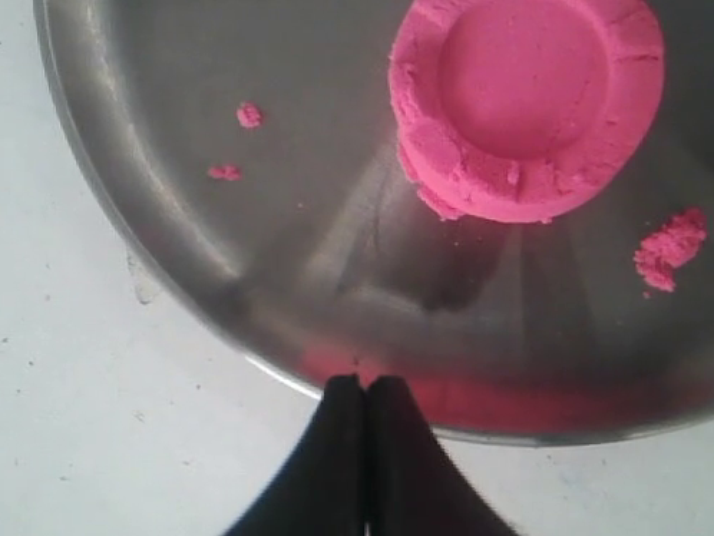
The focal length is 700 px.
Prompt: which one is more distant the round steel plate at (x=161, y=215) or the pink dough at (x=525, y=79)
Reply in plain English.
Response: Of the pair the round steel plate at (x=161, y=215) and the pink dough at (x=525, y=79), the one farther out is the round steel plate.

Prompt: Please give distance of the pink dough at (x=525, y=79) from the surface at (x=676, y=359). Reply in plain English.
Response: Measured point to point, the pink dough at (x=525, y=79) and the surface at (x=676, y=359) are 80 mm apart.

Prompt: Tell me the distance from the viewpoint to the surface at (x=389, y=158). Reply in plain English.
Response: The depth of the surface at (x=389, y=158) is 194 mm.

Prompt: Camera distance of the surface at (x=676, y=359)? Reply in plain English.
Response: The photo places the surface at (x=676, y=359) at a depth of 179 mm.

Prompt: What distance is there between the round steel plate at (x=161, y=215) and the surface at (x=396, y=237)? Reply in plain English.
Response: The direct distance between the round steel plate at (x=161, y=215) and the surface at (x=396, y=237) works out to 66 mm.

